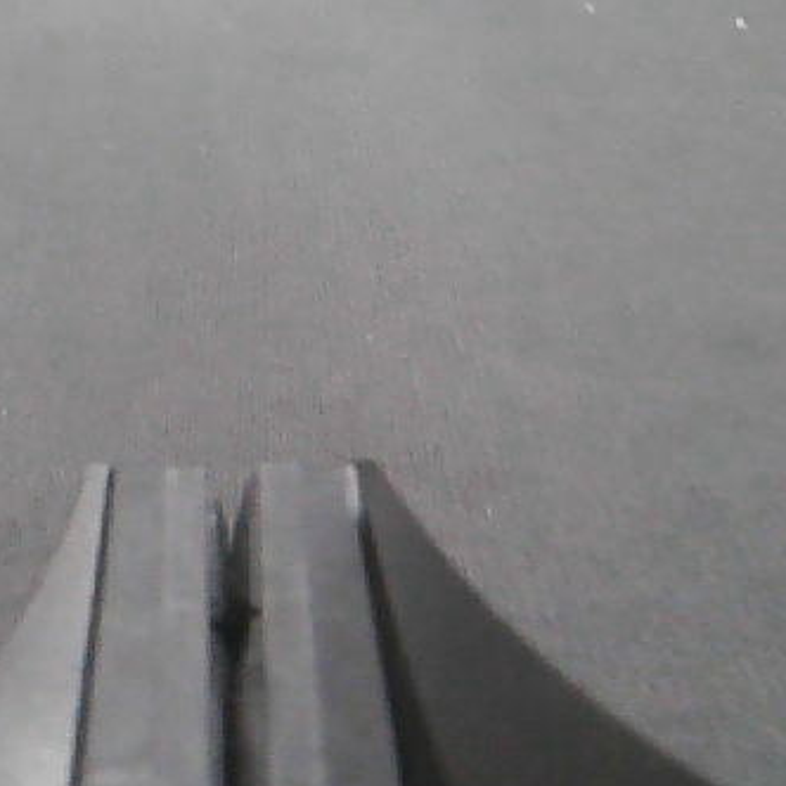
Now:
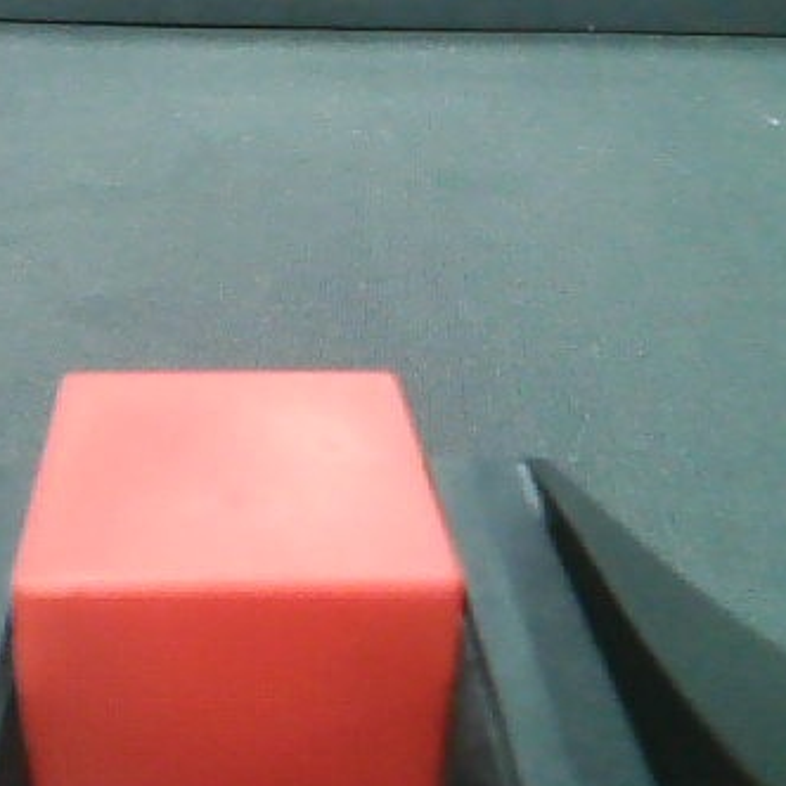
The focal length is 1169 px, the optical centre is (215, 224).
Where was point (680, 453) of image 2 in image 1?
[494, 269]
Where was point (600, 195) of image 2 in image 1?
[428, 69]
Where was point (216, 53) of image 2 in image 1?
out of view
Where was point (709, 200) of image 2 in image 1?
[528, 71]
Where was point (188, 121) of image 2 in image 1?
[31, 17]
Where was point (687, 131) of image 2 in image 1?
[510, 17]
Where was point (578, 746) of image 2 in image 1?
on the gripper
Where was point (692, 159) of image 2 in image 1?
[514, 39]
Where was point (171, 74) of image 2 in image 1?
out of view
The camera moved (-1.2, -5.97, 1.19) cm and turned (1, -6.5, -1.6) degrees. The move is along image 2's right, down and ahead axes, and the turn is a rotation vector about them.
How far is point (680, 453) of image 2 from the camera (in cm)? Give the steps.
Match in image 1: (494, 269)
Lens distortion: small
Corrected for the turn = (494, 269) rotated by (-1, 6.5, 1.6) degrees = (637, 301)
Shift in y = 301 − 453 = -152 px
Pixels from centre = 301 − 224 = 77 px
Depth = (focal length × move down − pixels from centre × move ahead) / shift = (1169 × (-5.97) − 77 × 1.19) / (-152) = (-6978.93 − 91.63) / (-152) = -7070.56 / (-152) = 46.5 cm
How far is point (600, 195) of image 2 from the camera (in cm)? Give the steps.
Match in image 1: (428, 69)
Lens distortion: small
Corrected for the turn = (428, 69) rotated by (-1, 6.5, 1.6) degrees = (572, 94)
Shift in y = 94 − 195 = -101 px
Pixels from centre = 94 − 224 = -130 px
Depth = (focal length × move down − pixels from centre × move ahead) / shift = (1169 × (-5.97) − (-130) × 1.19) / (-101) = (-6978.93 − (-154.7)) / (-101) = -6824.23 / (-101) = 67.6 cm
